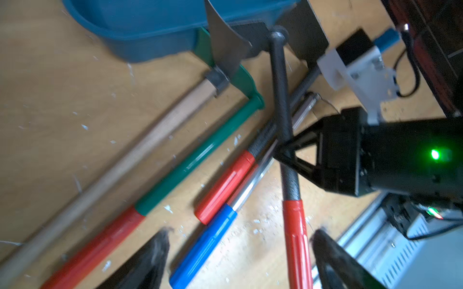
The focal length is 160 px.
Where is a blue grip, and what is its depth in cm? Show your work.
Location: (208, 241)
Endpoints: (195, 243), (210, 254)
Span in the image = √((210 - 195)² + (254 - 243)²) = 19 px
True span ≈ 2.3 cm
Depth = focal length × true span / span in the image = 160 × 2.3 / 19 = 19.4 cm
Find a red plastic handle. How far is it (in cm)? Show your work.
Location: (79, 266)
Endpoints: (86, 245), (100, 261)
Span in the image = √((100 - 86)² + (261 - 245)²) = 21 px
True span ≈ 2.5 cm
Depth = focal length × true span / span in the image = 160 × 2.5 / 21 = 19.0 cm
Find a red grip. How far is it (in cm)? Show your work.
Location: (225, 186)
Endpoints: (199, 219), (251, 154)
Span in the image = √((251 - 199)² + (219 - 154)²) = 83 px
True span ≈ 11.2 cm
Depth = focal length × true span / span in the image = 160 × 11.2 / 83 = 21.6 cm
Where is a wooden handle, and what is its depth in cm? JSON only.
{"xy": [65, 221], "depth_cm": 19.3}
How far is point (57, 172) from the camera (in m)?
0.202
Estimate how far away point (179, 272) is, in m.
0.203
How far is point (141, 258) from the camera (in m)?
0.070
